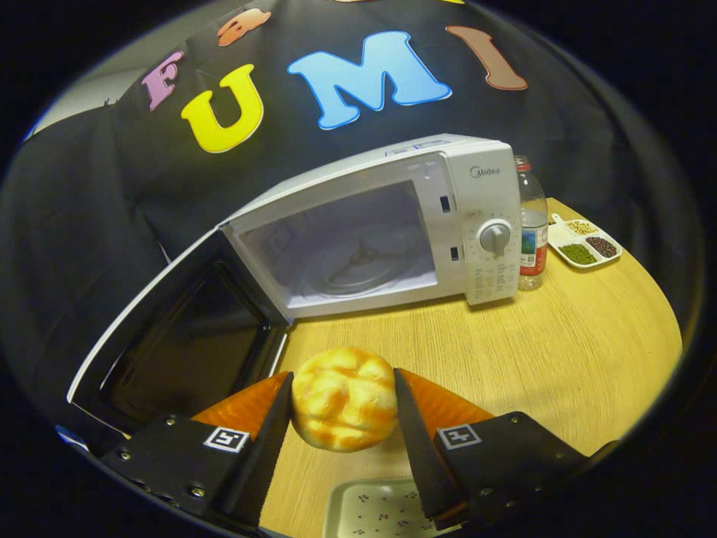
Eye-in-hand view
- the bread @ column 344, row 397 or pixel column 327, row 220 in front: bread @ column 344, row 397
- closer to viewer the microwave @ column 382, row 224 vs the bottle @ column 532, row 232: bottle
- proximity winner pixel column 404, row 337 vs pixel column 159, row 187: pixel column 404, row 337
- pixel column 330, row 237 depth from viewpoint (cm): 59.1
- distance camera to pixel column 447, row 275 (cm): 31.5
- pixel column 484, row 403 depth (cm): 20.1
